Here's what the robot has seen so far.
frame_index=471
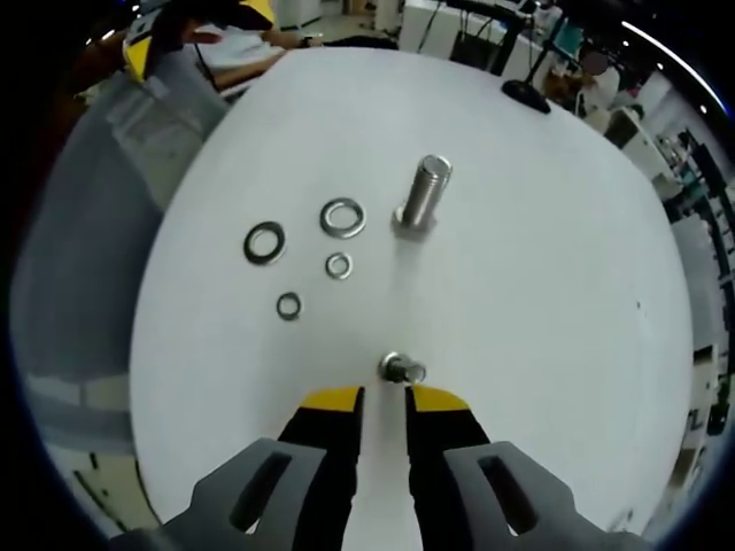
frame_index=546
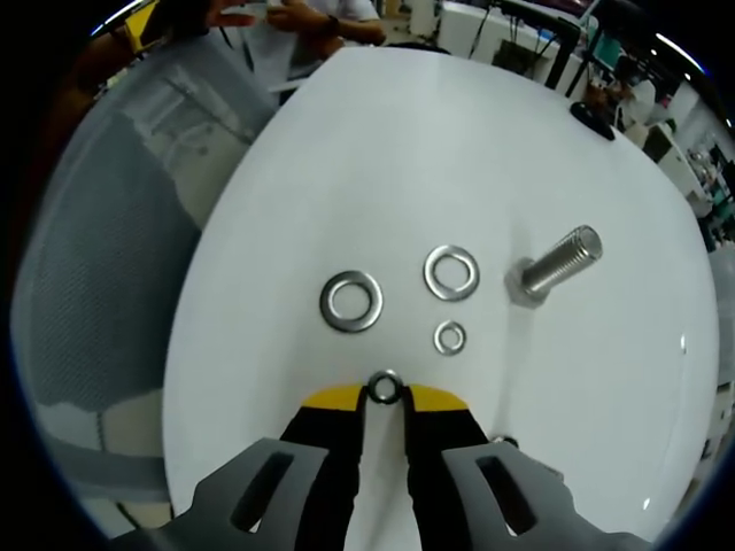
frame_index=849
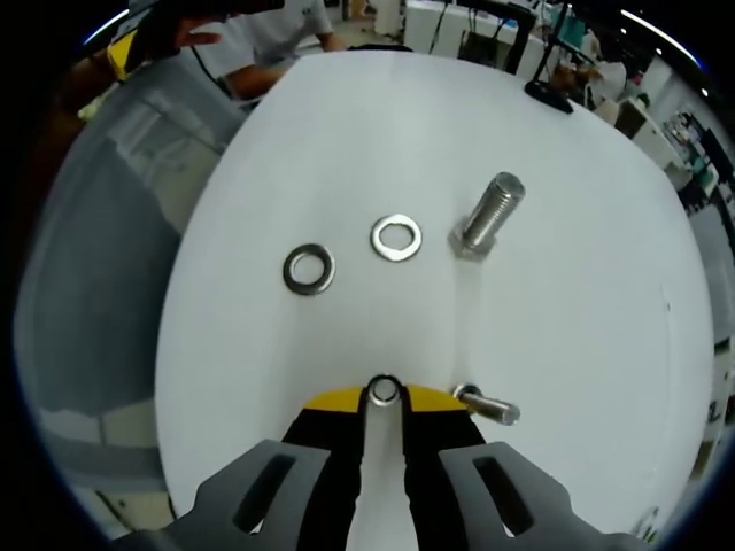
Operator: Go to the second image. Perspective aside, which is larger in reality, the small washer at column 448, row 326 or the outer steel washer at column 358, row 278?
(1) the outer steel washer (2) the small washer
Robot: 1
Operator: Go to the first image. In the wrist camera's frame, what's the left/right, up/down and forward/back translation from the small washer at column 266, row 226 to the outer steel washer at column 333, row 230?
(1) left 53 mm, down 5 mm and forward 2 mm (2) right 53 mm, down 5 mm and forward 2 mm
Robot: 2
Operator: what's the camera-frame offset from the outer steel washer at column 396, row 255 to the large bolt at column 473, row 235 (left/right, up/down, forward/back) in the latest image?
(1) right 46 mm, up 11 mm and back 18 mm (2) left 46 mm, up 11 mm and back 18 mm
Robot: 1
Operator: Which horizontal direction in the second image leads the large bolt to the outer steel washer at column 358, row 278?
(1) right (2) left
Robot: 2
